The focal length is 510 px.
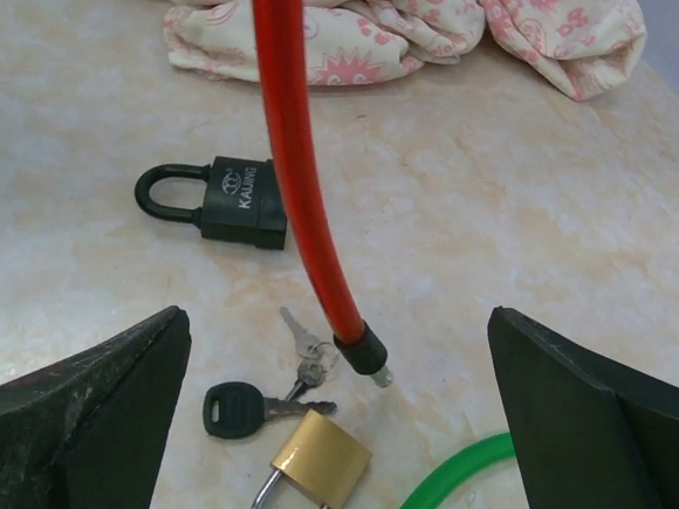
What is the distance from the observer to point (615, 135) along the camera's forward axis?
461 millimetres

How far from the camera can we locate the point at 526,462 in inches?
4.74

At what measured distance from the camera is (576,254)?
0.357m

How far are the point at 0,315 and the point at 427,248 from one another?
238 millimetres

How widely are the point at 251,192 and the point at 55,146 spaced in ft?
0.421

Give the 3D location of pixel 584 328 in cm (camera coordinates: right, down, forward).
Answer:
(15.8, 4.8, 32.0)

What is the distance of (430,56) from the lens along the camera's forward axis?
16.98 inches

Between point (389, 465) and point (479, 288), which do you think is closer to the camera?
point (389, 465)

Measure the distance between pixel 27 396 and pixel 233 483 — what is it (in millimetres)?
162

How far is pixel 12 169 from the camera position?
296 millimetres

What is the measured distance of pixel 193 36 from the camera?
364 millimetres

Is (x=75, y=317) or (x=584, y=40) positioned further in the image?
(x=584, y=40)

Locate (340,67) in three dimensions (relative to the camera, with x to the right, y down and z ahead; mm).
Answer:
(1, -142, 382)

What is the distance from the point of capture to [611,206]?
0.398m

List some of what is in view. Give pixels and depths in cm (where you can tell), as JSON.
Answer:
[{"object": "metal pin", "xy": [383, 377]}, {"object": "brass padlock", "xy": [319, 465], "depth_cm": 22.5}, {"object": "black padlock", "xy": [219, 200], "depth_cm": 28.5}]

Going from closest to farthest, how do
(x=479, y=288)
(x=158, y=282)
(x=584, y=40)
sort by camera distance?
1. (x=158, y=282)
2. (x=479, y=288)
3. (x=584, y=40)

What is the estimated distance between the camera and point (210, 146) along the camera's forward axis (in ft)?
1.116

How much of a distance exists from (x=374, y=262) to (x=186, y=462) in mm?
152
